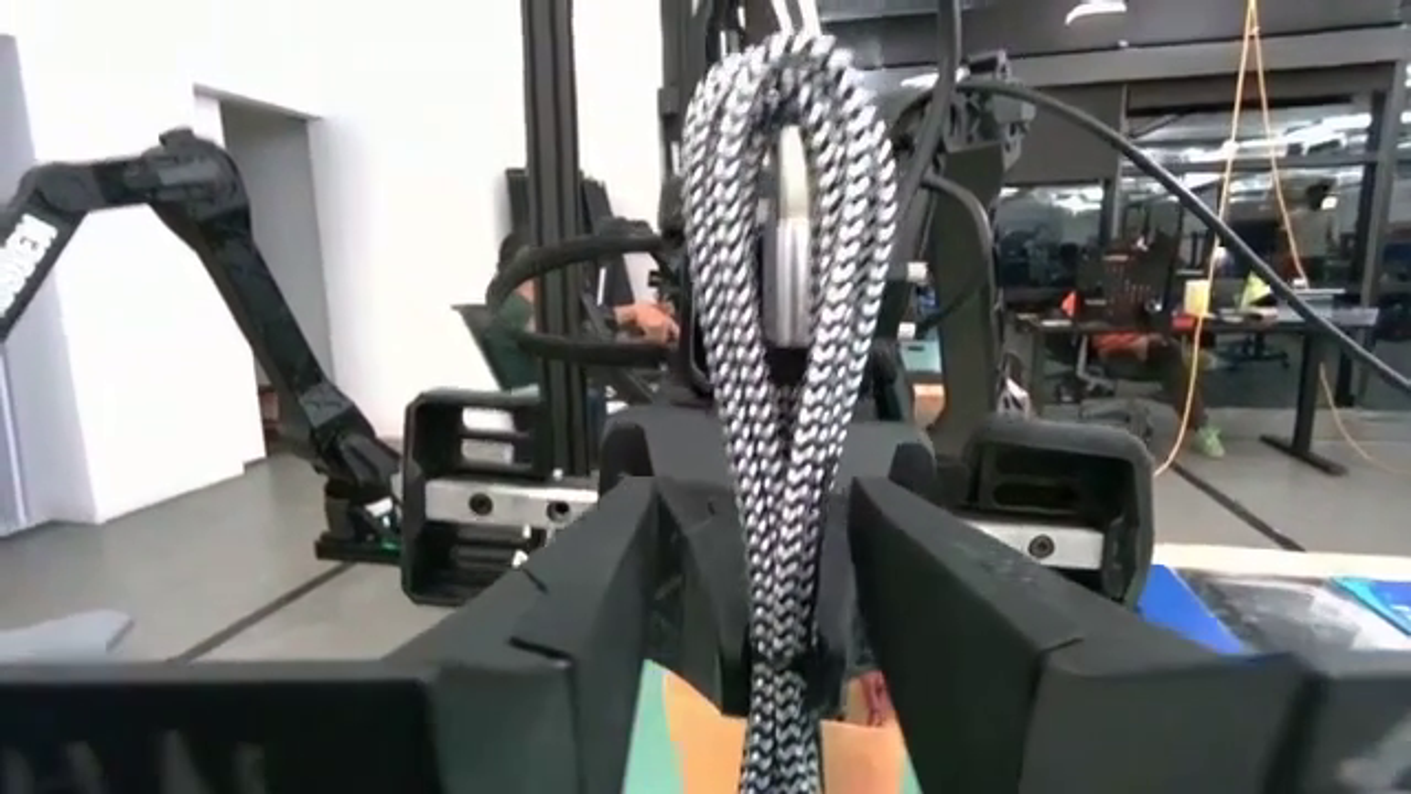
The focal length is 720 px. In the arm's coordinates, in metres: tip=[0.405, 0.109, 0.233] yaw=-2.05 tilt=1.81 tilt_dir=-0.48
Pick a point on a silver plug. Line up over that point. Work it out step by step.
Silver plug: at (788, 221)
Going straight down, the gripper lands at: (771, 513)
Gap right in the picture: about 0.001 m
Gap up in the picture: about -0.007 m (measured in the arm's xy plane; from this camera angle, the point appears above the landing spot)
Picture right, in the arm's axes = (cos(yaw), sin(yaw)) = (cos(-2.05), sin(-2.05)) = (-0.461, -0.887)
Picture up, in the arm's axes = (-sin(yaw), cos(yaw)) = (0.887, -0.461)
Move = gap right * picture right + gap up * picture up = 0.001 * (-0.461, -0.887) + (-0.007) * (0.887, -0.461) = (-0.007, 0.002) m
Goal = tip + move = (0.405, 0.109) + (-0.007, 0.002) = (0.398, 0.111) m
Length of the move = sqrt((-0.007)^2 + 0.002^2) = 0.007 m
Already lined up (within 0.02 m)? 0.007 < 0.02, so yes
